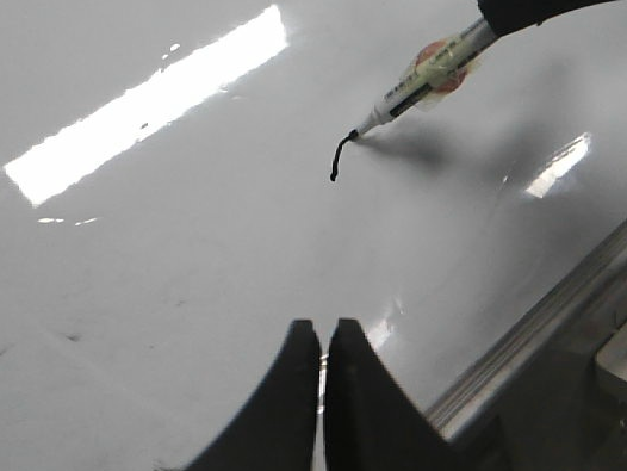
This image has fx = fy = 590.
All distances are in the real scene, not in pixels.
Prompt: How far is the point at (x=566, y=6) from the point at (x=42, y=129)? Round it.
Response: Approximately 10 inches.

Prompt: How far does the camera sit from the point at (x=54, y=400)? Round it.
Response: Approximately 10 inches.

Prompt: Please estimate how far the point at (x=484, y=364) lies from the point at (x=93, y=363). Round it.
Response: Approximately 8 inches.

